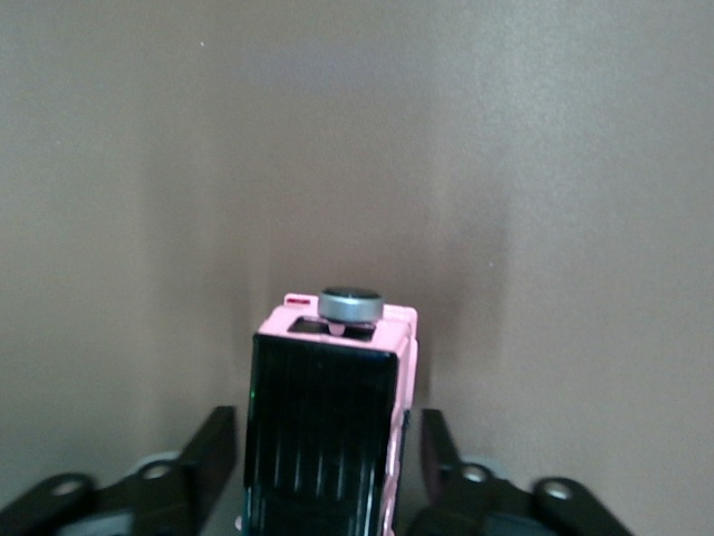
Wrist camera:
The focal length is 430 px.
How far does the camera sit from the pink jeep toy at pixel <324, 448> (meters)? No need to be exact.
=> 0.11m
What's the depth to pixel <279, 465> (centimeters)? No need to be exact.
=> 12cm
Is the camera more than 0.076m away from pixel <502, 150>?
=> yes
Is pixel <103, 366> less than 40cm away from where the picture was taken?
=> yes
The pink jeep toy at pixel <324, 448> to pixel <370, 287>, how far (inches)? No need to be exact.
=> 2in
